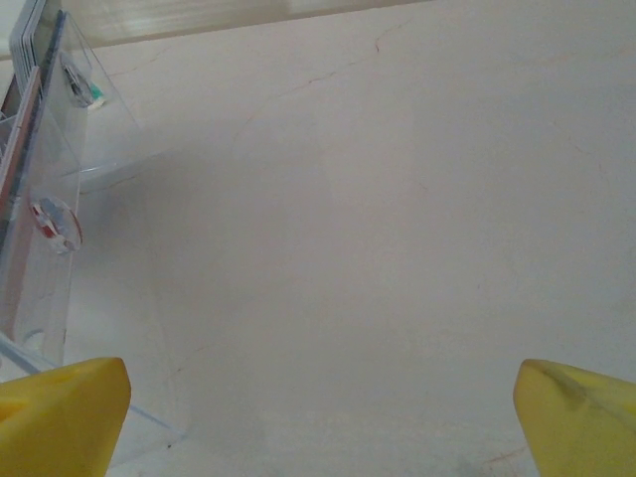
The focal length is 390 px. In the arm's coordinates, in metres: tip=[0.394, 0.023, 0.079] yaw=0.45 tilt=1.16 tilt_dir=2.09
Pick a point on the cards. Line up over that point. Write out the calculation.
Cards: at (40, 199)
Going straight down, the gripper lands at: (347, 441)
Error right in the image ≈ -0.106 m
Error up in the image ≈ 0.069 m
Image right, in the arm's axes = (cos(yaw), sin(yaw)) = (cos(0.45), sin(0.45)) = (0.900, 0.435)
Image up, in the arm's axes = (-sin(yaw), cos(yaw)) = (-0.435, 0.900)
Move = error right × image right + error up × image up = -0.106 × (0.900, 0.435) + 0.069 × (-0.435, 0.900) = (-0.125, 0.016) m
New position = tip + move = (0.394, 0.023) + (-0.125, 0.016) = (0.269, 0.039) m
Distance to move = √((-0.125)² + 0.016²) = 0.126 m
Lined up already (within 0.02 m)? 0.126 ≥ 0.02, so no
